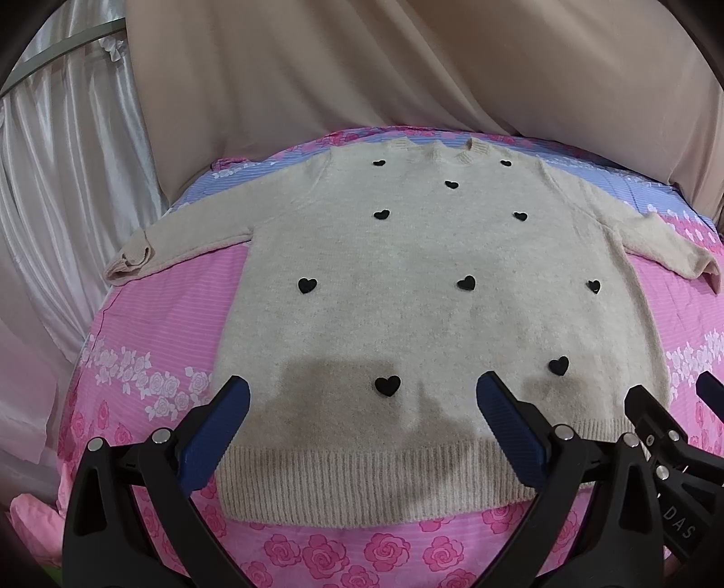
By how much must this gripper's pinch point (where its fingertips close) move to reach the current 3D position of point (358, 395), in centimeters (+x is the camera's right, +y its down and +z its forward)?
(-0.3, 4.4, 8.2)

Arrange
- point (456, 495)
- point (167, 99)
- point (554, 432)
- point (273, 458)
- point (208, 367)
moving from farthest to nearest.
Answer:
1. point (167, 99)
2. point (208, 367)
3. point (273, 458)
4. point (456, 495)
5. point (554, 432)

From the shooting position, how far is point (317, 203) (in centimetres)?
36.9

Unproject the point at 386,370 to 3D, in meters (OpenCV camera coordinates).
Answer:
(0.020, 0.060, 0.223)

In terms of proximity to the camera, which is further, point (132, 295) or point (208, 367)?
point (132, 295)

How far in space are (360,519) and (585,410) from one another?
0.686ft

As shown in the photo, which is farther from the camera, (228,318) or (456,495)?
(228,318)

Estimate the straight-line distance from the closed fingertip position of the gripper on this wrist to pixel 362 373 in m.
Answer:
0.097

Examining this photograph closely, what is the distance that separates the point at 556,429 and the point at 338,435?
6.53 inches

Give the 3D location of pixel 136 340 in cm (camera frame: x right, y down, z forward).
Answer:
(-30.0, 5.8, 27.5)

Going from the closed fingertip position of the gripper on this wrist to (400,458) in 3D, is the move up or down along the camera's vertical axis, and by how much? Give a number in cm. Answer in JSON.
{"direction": "down", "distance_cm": 8.5}

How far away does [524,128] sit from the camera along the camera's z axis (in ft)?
1.503

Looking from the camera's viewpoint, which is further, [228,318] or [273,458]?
[228,318]

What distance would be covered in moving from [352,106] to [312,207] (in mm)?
313

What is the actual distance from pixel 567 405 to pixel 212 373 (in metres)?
0.326

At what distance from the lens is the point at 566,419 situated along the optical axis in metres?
0.172

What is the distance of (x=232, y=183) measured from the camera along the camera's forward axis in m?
0.454

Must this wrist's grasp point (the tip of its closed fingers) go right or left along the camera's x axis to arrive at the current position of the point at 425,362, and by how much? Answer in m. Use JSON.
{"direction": "right", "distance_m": 0.053}

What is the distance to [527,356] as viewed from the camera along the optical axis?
212 millimetres

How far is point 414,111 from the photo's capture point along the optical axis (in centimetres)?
49.3

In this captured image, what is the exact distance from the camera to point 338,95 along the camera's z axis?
463 millimetres

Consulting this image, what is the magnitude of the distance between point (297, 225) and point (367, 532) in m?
0.339

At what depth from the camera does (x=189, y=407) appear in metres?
0.220

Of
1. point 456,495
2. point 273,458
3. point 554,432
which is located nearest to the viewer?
point 554,432

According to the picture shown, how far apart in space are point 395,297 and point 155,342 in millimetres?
292

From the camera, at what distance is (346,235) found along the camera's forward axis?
0.323 m

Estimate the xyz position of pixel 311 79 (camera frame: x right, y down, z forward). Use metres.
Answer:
(-0.100, -0.433, 0.422)
